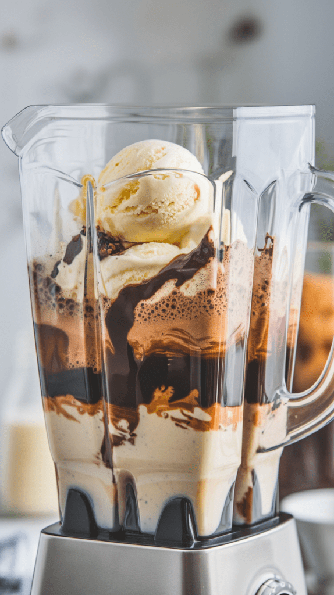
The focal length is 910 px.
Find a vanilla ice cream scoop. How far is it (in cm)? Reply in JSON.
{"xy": [153, 193], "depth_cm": 45.0}
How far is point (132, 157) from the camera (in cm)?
46.2
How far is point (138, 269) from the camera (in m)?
0.454
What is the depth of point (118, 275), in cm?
46.0
